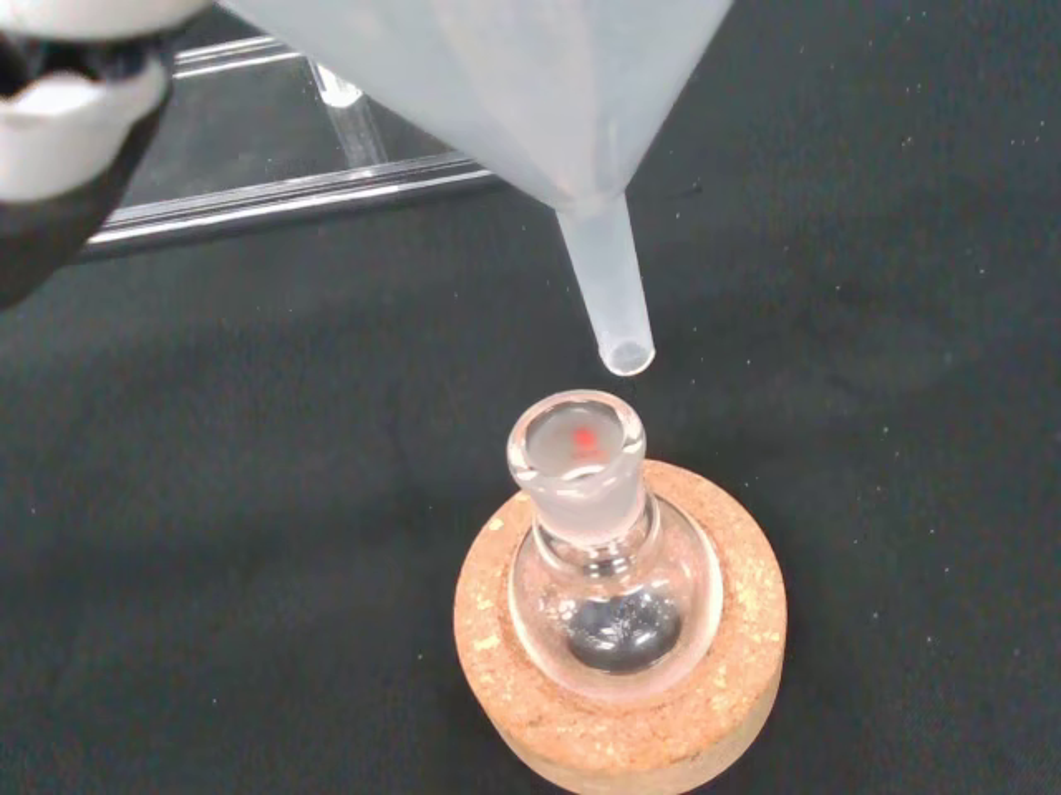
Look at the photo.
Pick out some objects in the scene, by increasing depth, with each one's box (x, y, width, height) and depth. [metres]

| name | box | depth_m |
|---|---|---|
| round cork ring | [454, 460, 333, 335] | 0.217 |
| clear glass flask | [507, 391, 216, 310] | 0.218 |
| clear plastic tray | [90, 36, 401, 214] | 0.397 |

